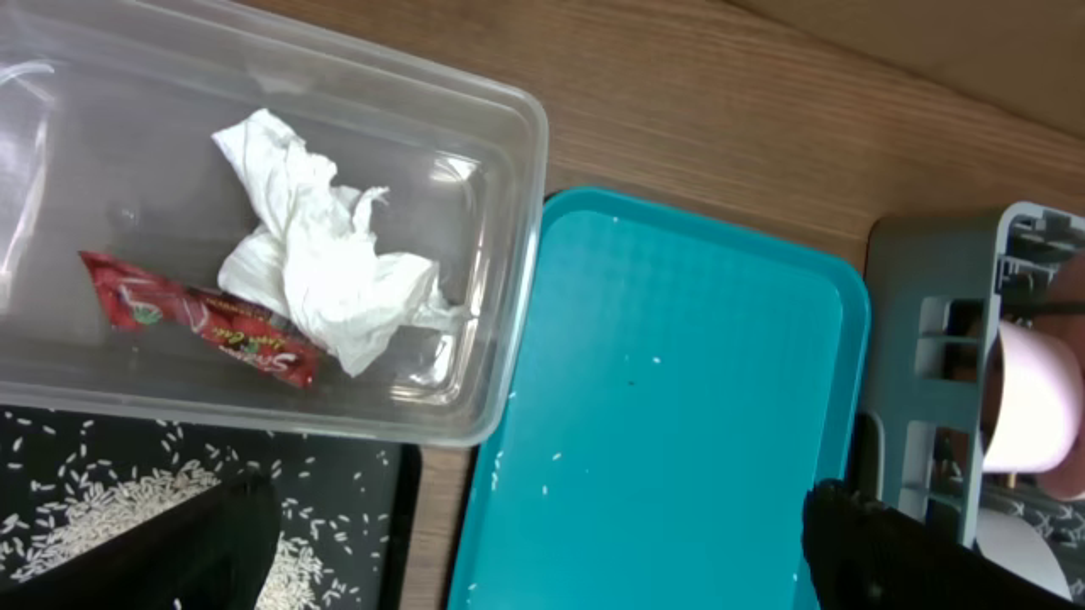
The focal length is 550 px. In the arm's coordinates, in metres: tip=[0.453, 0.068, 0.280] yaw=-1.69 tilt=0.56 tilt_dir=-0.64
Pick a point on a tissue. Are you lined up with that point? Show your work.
Tissue: at (307, 268)
Spot straight below the gripper: (417, 366)
Error right in the picture ≈ -0.063 m
Error up in the picture ≈ 0.059 m
Picture right, in the arm's axes = (cos(yaw), sin(yaw)) = (cos(-1.69), sin(-1.69)) = (-0.119, -0.993)
Picture up, in the arm's axes = (-sin(yaw), cos(yaw)) = (0.993, -0.119)
Move = error right * picture right + error up * picture up = -0.063 * (-0.119, -0.993) + 0.059 * (0.993, -0.119) = (0.066, 0.056) m
Target = tip + move = (0.453, 0.068) + (0.066, 0.056) = (0.519, 0.124) m
Distance to move = sqrt(0.066^2 + 0.056^2) = 0.087 m
Lined up (within 0.02 m)? 0.087 >= 0.02, so no
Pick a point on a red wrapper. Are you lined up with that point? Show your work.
Red wrapper: at (144, 299)
Spot straight below the gripper: (417, 366)
Error right in the picture ≈ -0.150 m
Error up in the picture ≈ 0.041 m
Picture right, in the arm's axes = (cos(yaw), sin(yaw)) = (cos(-1.69), sin(-1.69)) = (-0.119, -0.993)
Picture up, in the arm's axes = (-sin(yaw), cos(yaw)) = (0.993, -0.119)
Move = error right * picture right + error up * picture up = -0.150 * (-0.119, -0.993) + 0.041 * (0.993, -0.119) = (0.059, 0.144) m
Target = tip + move = (0.453, 0.068) + (0.059, 0.144) = (0.512, 0.212) m
Distance to move = sqrt(0.059^2 + 0.144^2) = 0.156 m
Lined up (within 0.02 m)? 0.156 >= 0.02, so no
